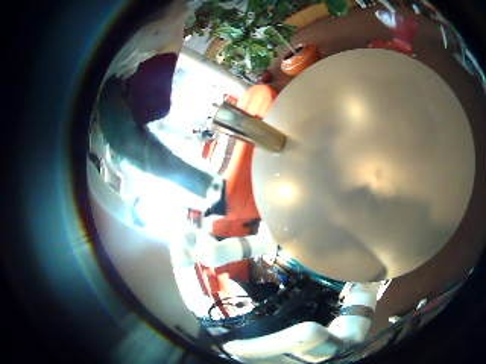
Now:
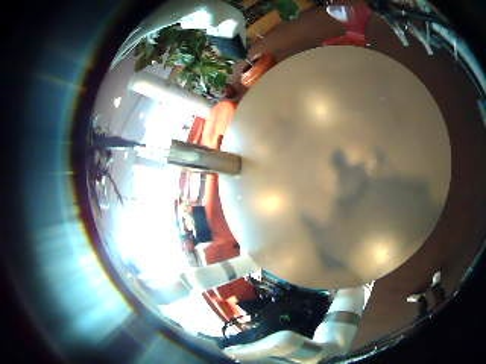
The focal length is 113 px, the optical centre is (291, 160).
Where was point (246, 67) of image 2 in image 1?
[289, 54]
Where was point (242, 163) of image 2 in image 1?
[286, 142]
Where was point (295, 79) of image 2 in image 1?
[353, 73]
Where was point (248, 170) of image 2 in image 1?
[290, 151]
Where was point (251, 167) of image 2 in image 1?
[293, 148]
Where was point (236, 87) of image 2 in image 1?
[273, 73]
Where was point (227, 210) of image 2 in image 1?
[256, 185]
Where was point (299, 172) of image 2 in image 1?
[353, 160]
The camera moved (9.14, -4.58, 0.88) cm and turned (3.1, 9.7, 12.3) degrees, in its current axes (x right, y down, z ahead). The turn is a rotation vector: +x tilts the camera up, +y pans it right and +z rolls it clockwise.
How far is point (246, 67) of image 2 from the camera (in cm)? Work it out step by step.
In image 1: (289, 54)
Lens distortion: too large to triangulate
Depth by eye ≈ 144.9 cm
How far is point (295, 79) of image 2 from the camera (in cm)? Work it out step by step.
In image 1: (353, 73)
Lens distortion: too large to triangulate
Depth by eye ≈ 37.4 cm
